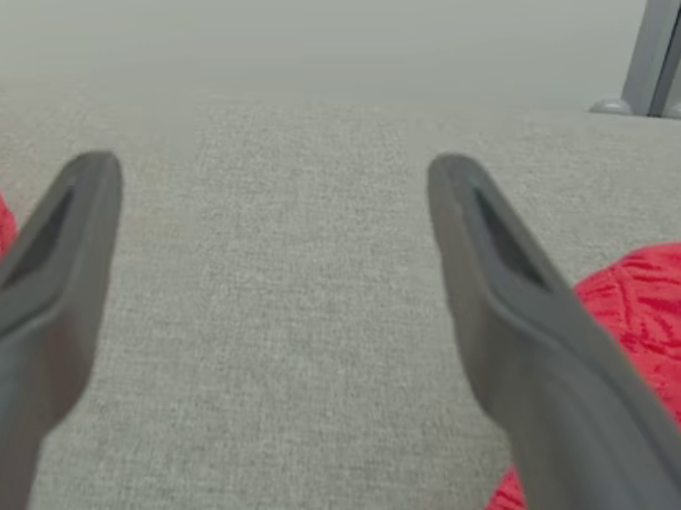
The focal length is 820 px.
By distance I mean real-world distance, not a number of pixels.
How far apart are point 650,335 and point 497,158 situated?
19.8 centimetres

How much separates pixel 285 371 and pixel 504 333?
0.623ft

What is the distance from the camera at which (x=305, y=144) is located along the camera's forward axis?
1.289ft

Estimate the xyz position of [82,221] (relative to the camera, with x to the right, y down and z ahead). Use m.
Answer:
(-0.028, -0.004, 0.087)

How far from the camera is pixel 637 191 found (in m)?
0.374

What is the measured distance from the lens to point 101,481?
231mm

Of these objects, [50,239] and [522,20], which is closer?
[50,239]

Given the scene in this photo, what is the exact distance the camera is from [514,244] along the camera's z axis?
9.0 centimetres

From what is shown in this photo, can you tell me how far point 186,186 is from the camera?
0.351 m

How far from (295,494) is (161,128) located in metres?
0.225

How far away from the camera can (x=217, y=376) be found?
26.3 centimetres

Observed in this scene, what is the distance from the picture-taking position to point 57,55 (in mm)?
740

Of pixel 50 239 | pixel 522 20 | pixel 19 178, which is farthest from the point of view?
pixel 522 20

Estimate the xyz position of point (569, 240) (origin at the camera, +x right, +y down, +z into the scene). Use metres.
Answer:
(0.091, -0.006, 0.333)

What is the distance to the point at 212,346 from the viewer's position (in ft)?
0.896

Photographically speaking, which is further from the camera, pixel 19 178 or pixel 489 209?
pixel 19 178

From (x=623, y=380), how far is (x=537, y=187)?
0.997 ft

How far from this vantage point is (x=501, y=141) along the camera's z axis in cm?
41.0

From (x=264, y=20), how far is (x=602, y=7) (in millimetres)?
299

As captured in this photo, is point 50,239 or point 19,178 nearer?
point 50,239

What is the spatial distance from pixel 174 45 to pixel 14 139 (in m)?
0.379

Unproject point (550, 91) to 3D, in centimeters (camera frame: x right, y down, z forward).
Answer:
(19.4, -15.0, 74.5)

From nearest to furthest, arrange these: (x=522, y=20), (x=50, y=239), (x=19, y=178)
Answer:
(x=50, y=239) → (x=19, y=178) → (x=522, y=20)
